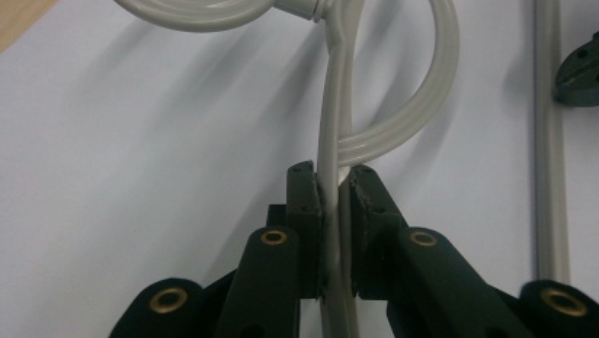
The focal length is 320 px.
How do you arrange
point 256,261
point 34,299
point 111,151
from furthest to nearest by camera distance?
point 111,151
point 34,299
point 256,261

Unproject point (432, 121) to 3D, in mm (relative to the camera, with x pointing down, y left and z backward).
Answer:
(-21, -57, -135)

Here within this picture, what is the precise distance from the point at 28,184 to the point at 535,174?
0.209 metres

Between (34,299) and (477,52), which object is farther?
(477,52)

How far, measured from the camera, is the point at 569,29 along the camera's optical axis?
0.149 metres

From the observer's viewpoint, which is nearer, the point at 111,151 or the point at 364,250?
the point at 364,250

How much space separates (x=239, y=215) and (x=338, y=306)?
5.9 cm

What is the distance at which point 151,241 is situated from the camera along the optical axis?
120 mm

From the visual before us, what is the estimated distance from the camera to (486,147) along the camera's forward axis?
129mm

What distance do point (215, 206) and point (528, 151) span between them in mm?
128

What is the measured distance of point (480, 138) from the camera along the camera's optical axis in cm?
13.1

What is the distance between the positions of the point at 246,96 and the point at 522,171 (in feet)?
0.394

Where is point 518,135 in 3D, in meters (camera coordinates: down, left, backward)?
(-0.014, -0.091, -0.130)

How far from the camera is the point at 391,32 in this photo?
0.156 meters

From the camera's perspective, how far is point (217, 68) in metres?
0.153

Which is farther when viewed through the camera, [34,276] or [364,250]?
[34,276]

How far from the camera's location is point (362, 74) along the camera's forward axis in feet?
0.481

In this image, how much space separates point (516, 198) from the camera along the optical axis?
12.0 cm

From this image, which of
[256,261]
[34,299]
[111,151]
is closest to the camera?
[256,261]

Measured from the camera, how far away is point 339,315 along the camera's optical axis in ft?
0.246

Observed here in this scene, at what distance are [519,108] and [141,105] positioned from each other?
0.558 ft

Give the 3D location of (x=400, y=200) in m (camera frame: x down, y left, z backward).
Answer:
(0.012, -0.039, -0.122)

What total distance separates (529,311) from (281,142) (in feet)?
0.332
